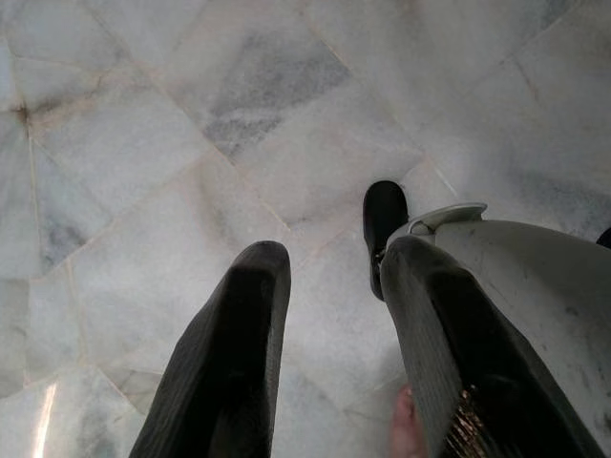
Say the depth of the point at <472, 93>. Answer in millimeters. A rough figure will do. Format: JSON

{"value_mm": 625}

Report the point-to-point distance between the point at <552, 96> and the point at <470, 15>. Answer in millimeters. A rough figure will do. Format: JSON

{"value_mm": 184}

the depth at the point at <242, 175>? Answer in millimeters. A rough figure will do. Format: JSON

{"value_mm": 682}

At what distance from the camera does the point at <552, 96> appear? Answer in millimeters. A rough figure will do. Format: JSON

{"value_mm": 613}

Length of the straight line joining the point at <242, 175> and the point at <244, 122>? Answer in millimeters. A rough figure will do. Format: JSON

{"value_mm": 91}

